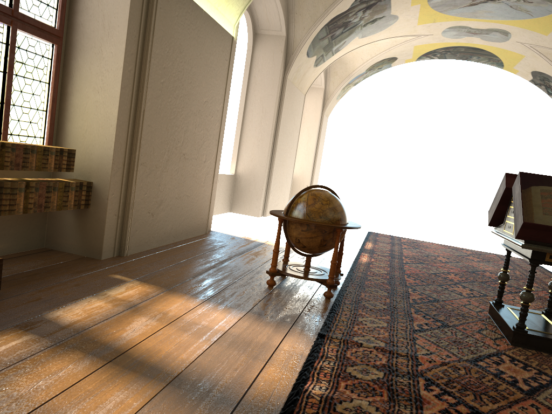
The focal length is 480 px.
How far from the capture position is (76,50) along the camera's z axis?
6351mm

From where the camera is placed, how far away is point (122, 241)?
22.5 feet

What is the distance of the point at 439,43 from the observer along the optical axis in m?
19.4

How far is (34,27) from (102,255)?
2967mm

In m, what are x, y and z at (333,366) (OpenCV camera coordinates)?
(0.49, 1.27, 4.04)

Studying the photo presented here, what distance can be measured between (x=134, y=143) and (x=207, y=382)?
418 cm

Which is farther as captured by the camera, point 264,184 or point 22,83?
point 264,184

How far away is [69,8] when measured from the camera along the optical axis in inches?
249

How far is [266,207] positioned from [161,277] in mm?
8540

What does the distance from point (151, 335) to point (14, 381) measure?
126 centimetres

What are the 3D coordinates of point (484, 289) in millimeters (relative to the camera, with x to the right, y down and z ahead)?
(3626, 1274, 8319)

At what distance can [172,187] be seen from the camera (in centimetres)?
802

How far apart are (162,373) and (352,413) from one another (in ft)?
4.58

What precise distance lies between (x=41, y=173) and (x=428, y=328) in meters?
5.31

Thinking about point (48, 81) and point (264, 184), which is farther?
point (264, 184)

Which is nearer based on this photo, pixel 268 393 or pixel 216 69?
pixel 268 393

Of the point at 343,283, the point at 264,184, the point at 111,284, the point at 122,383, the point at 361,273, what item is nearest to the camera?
the point at 122,383

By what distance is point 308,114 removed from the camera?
70.3 ft

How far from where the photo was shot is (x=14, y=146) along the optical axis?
501 centimetres

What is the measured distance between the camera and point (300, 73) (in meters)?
15.2

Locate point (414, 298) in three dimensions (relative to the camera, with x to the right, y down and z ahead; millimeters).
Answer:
(1987, 1183, 6867)

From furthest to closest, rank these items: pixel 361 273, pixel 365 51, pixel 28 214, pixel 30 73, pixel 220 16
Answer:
pixel 365 51
pixel 220 16
pixel 361 273
pixel 28 214
pixel 30 73

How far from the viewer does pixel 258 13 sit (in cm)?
1312
